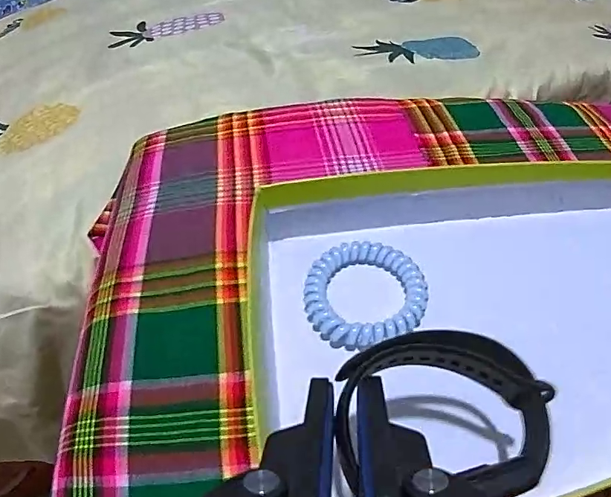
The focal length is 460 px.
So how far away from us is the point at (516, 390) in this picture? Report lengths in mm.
Approximately 119 mm.
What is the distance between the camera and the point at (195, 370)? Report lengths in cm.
It's 17.5 cm away.
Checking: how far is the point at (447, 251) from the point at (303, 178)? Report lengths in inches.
Roughly 3.6 in in a straight line.
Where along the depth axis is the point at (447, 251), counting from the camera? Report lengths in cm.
Its depth is about 21.0 cm.
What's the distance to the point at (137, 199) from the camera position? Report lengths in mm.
252 mm.
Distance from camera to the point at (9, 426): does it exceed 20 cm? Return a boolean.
true
